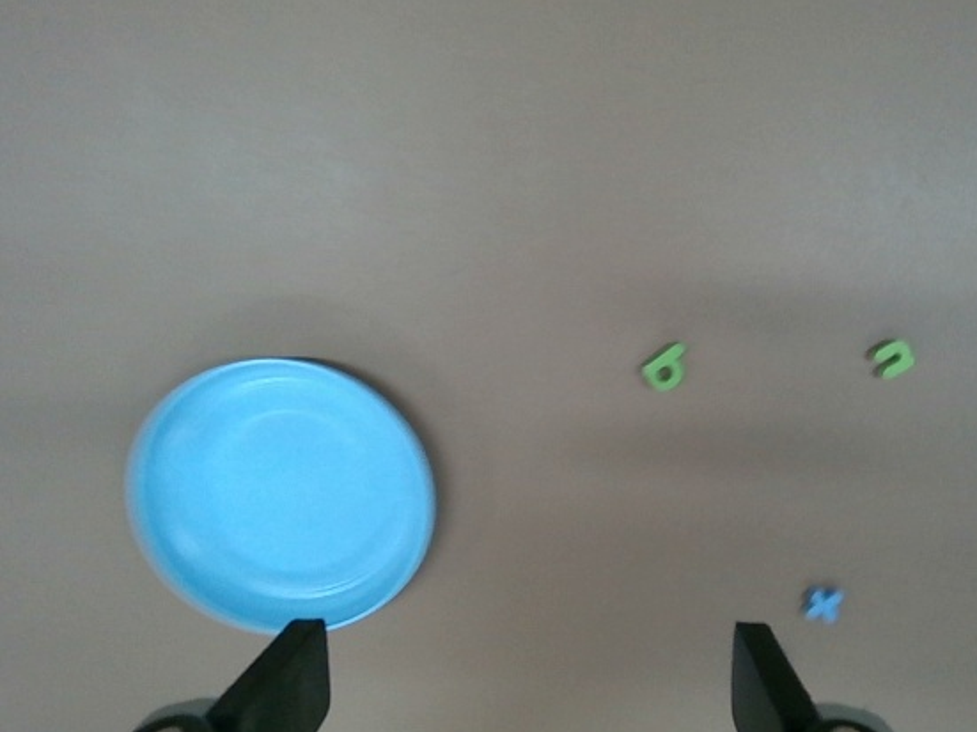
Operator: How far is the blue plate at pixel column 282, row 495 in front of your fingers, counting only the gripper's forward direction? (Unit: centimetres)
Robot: Roughly 32.0 centimetres.
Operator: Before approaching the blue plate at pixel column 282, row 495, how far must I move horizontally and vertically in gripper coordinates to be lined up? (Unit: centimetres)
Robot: 19.7 centimetres left, 3.3 centimetres down.
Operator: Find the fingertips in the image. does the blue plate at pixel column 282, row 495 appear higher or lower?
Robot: Higher.
